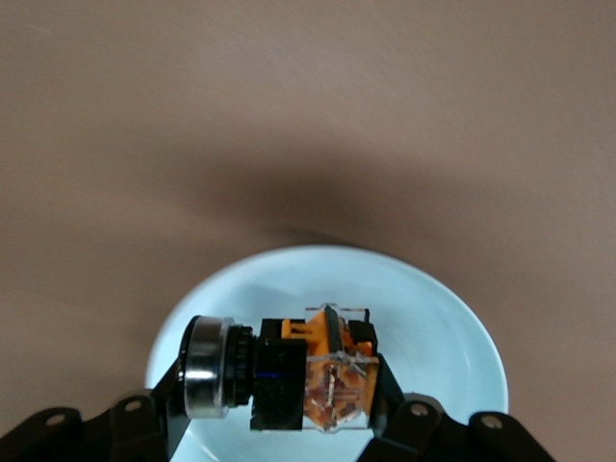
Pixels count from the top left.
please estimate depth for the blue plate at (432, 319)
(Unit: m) approximately 0.189 m
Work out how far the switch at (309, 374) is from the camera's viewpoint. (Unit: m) approximately 0.126 m
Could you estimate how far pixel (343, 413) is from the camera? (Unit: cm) approximately 12.9 cm
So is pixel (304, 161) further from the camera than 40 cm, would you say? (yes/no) no
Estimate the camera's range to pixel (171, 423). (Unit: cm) approximately 12.2 cm
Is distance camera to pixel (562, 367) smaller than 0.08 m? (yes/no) no
